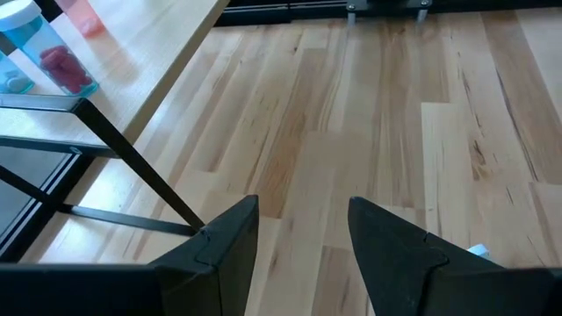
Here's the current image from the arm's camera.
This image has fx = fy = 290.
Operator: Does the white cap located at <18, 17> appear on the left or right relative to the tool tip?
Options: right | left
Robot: left
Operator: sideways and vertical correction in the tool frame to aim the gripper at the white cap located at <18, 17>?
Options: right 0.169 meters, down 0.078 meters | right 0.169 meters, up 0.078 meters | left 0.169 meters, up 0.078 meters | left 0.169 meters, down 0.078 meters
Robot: left 0.169 meters, up 0.078 meters
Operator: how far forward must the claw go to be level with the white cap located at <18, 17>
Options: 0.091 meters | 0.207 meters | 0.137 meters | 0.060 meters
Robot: 0.091 meters
